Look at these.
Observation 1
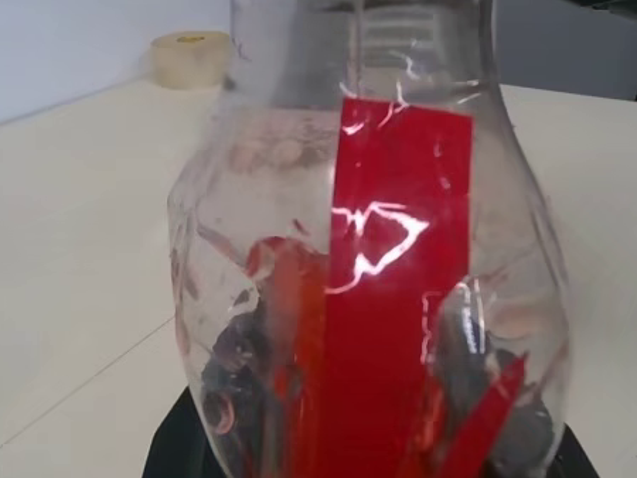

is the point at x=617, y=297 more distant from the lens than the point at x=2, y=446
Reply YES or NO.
YES
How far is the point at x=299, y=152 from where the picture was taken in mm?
105 millimeters
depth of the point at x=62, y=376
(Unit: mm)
280 millimeters
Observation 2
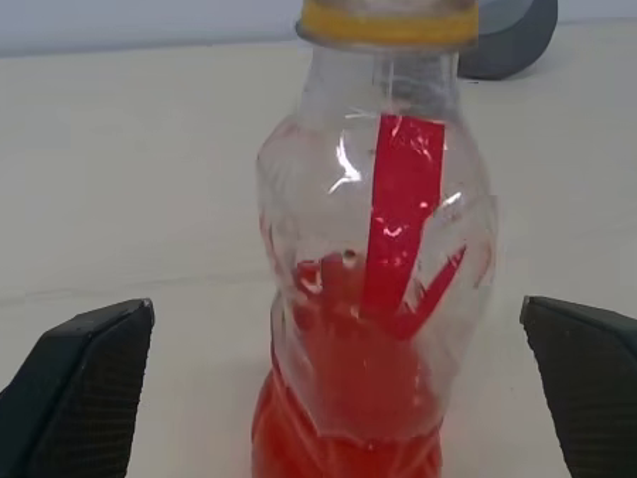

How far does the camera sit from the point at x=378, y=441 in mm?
138 millimeters
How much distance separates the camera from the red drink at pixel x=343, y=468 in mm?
140 millimeters
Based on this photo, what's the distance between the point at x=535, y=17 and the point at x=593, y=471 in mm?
467 millimeters
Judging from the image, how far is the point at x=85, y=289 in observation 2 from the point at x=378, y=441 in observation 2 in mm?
185 millimeters
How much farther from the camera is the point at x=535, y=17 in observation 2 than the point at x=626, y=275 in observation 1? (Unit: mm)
138 millimeters
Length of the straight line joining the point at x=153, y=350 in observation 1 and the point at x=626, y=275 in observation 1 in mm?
274 millimeters
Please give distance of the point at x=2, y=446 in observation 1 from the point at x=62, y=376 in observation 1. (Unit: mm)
45 millimeters
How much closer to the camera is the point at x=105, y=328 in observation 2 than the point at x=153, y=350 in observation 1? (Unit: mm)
214 millimeters
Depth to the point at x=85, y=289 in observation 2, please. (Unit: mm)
268 millimeters
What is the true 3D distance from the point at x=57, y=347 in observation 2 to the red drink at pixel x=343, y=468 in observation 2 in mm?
91 millimeters
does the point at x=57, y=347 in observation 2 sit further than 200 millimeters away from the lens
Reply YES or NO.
NO
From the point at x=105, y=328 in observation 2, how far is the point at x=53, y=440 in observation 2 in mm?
21 millimeters
